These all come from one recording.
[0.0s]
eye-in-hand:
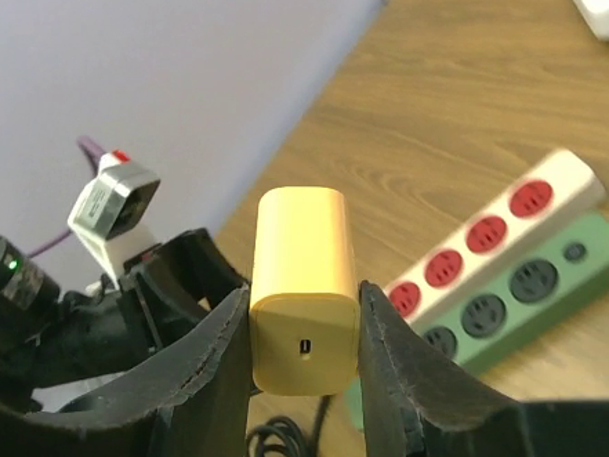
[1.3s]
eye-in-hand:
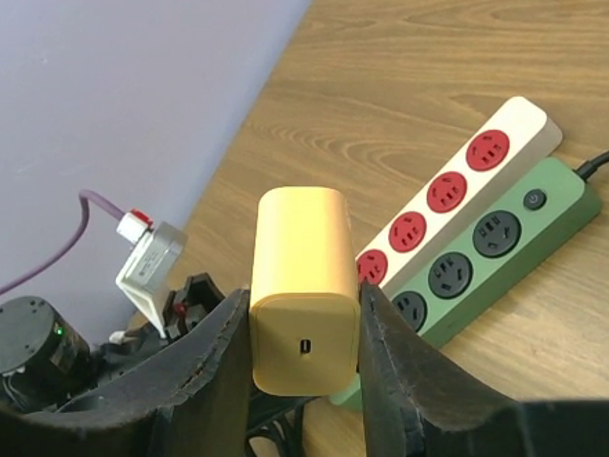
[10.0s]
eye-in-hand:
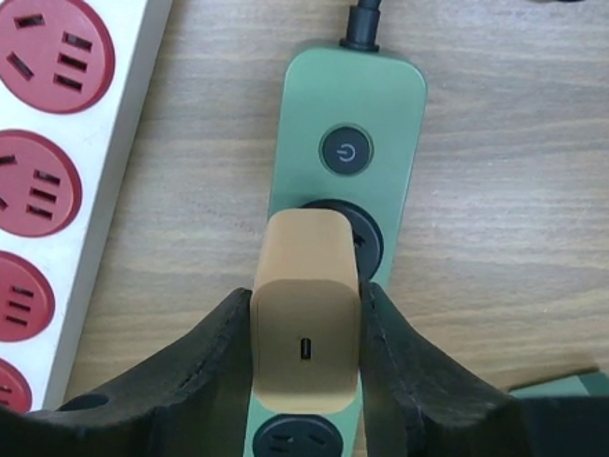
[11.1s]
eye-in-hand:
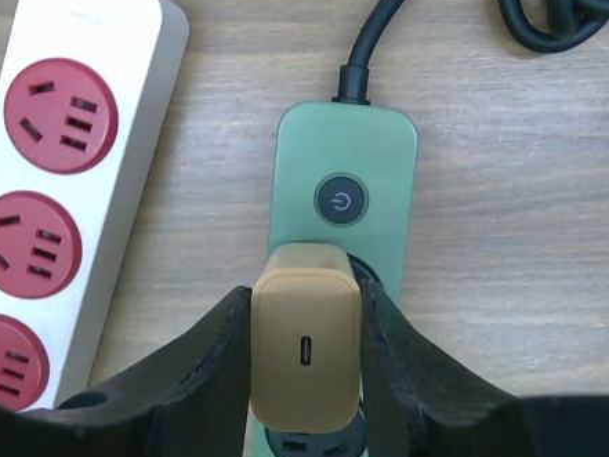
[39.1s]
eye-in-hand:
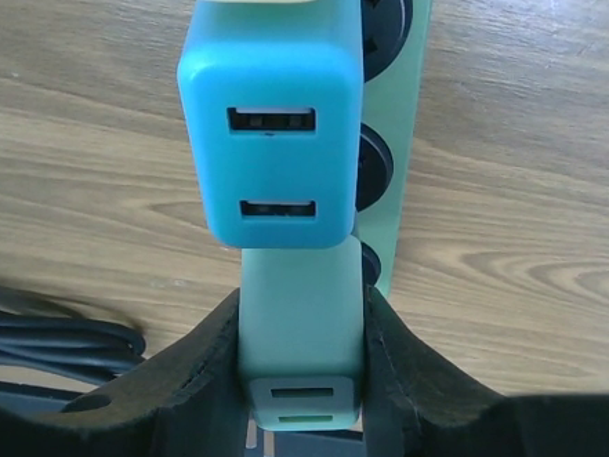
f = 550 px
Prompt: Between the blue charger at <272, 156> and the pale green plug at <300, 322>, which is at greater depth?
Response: pale green plug

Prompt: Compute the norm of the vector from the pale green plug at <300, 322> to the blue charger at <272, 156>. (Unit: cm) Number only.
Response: 4.5

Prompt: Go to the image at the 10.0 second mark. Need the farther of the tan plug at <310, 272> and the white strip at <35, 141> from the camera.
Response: white strip

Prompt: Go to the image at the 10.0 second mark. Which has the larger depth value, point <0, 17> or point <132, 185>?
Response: point <132, 185>

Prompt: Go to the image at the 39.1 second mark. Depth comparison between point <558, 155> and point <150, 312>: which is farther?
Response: point <150, 312>

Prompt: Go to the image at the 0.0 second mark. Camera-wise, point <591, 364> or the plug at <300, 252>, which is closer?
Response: plug at <300, 252>

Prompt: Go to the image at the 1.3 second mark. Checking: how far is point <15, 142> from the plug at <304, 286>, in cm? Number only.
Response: 70.3

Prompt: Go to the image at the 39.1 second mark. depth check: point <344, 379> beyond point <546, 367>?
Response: no

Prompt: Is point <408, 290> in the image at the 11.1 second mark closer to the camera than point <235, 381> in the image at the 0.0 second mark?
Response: no

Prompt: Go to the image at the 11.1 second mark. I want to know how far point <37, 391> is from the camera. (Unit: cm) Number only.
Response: 19.2

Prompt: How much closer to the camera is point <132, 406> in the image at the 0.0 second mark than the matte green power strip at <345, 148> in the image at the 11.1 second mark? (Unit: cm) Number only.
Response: 10.2

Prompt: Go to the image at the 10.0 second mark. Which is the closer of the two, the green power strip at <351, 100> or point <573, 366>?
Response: green power strip at <351, 100>

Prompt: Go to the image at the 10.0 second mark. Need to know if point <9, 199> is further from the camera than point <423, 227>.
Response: no

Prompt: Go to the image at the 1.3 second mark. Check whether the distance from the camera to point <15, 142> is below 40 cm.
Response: no

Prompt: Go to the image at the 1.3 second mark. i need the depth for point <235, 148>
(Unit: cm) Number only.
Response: 78.0

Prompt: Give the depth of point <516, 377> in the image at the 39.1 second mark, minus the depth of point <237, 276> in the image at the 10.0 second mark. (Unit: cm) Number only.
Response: 6.8

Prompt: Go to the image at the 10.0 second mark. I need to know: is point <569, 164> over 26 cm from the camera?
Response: no

